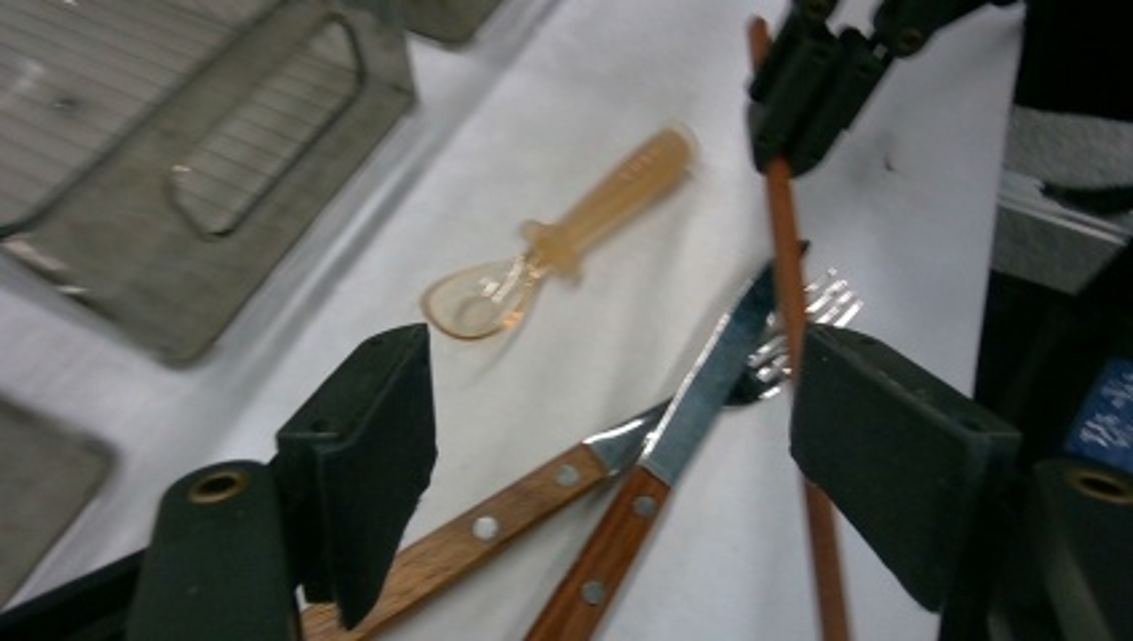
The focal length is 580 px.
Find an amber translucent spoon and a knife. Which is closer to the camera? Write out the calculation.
Amber translucent spoon: pixel (474, 303), depth ≈ 20.8 cm
Knife: pixel (591, 591), depth ≈ 15.4 cm
Comparison: 15.4 < 20.8
Answer: knife
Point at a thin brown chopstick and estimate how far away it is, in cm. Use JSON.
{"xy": [776, 172], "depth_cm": 17.4}
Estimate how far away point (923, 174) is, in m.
0.246
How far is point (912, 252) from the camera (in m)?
0.226
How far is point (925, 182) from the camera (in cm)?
24.4
